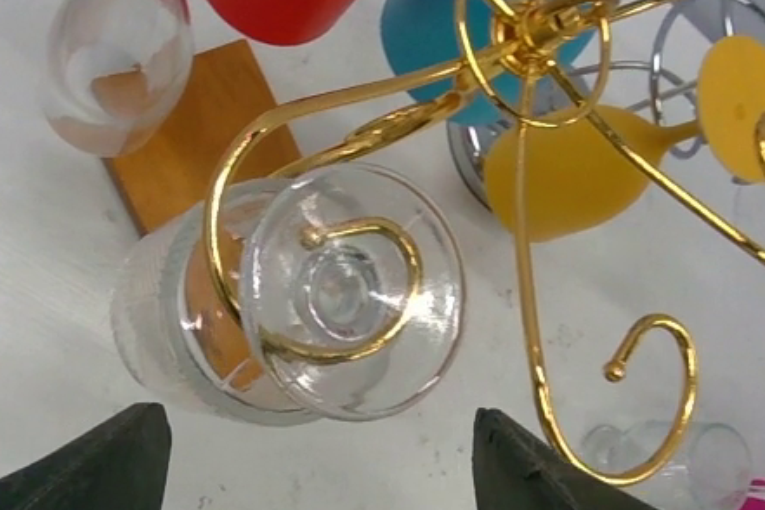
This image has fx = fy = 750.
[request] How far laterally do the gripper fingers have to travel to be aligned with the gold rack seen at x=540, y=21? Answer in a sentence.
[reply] Taken left-right from the claw, the gold rack seen at x=540, y=21 is located 6 cm to the right.
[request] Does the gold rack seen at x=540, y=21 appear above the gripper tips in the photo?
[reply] Yes.
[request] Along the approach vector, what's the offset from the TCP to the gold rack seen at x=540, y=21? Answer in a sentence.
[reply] In the pointing direction, the distance still to close between the jaws and the gold rack seen at x=540, y=21 is 12 cm.
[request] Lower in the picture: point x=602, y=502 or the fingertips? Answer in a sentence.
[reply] In the picture, point x=602, y=502 appears lower than the fingertips.
